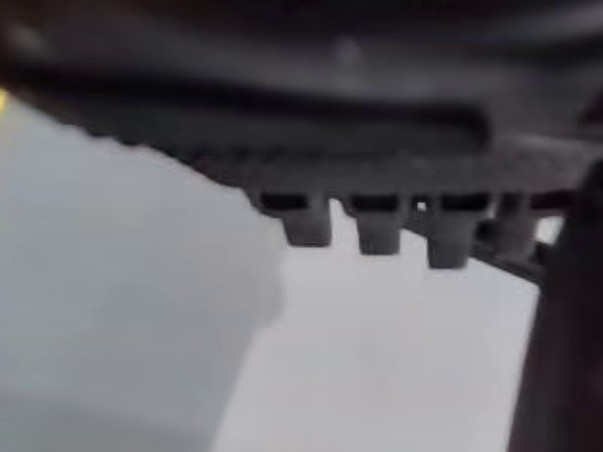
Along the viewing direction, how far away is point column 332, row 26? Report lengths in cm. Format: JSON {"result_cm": 5.2}
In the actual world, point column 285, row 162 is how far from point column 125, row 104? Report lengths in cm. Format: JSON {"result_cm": 1.7}
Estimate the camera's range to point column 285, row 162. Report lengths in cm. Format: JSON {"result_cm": 6.9}
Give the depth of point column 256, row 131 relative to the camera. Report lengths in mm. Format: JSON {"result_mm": 60}
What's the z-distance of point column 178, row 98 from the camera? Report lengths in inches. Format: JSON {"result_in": 2.3}
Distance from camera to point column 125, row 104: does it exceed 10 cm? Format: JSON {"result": false}
